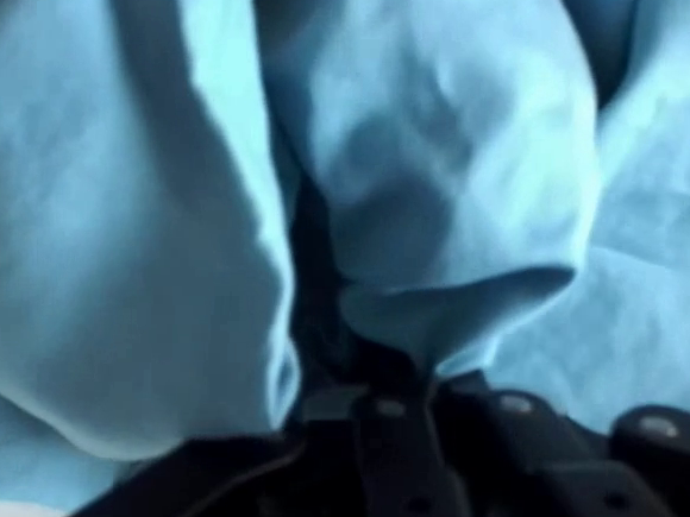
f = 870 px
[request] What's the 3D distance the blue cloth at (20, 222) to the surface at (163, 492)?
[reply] 49 mm.
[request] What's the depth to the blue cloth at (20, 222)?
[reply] 127 mm.
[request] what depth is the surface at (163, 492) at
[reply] 105 mm.
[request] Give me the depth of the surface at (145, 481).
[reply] 107 mm.
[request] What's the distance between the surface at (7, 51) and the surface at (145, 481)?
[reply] 63 mm.
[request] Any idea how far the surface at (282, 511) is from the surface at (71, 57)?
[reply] 71 mm.
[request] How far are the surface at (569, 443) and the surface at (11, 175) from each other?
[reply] 87 mm.
